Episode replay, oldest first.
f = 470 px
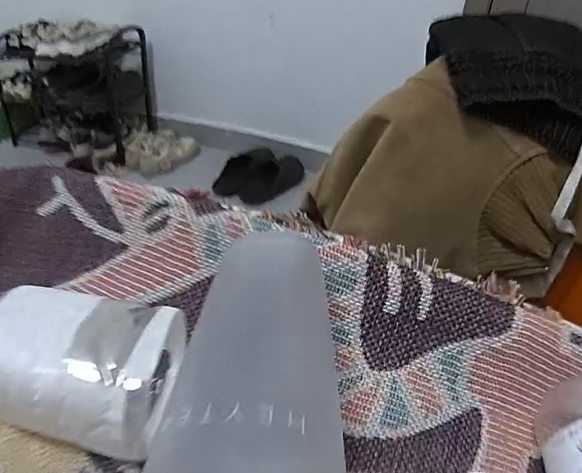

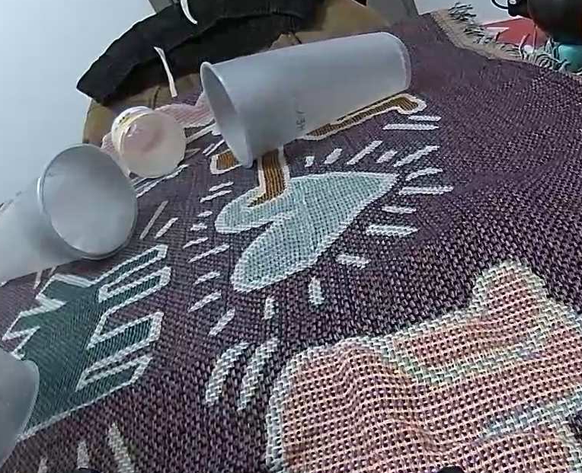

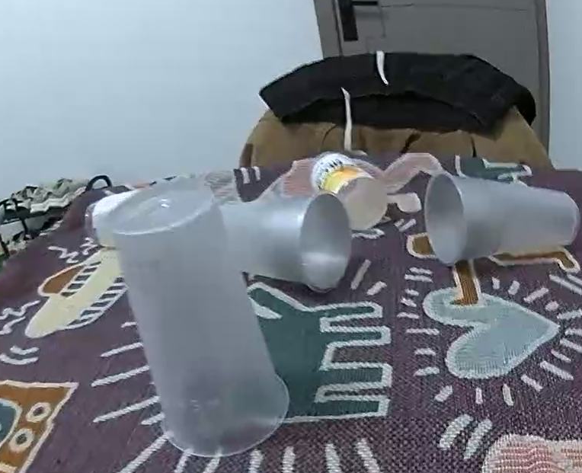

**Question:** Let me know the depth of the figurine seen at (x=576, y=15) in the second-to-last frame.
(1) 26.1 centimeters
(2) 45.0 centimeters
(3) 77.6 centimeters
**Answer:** 1

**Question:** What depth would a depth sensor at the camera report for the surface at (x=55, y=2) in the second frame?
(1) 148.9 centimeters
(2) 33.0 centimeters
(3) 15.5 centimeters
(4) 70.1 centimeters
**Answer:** 1

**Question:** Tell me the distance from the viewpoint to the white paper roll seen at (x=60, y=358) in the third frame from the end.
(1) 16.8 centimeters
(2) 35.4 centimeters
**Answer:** 1

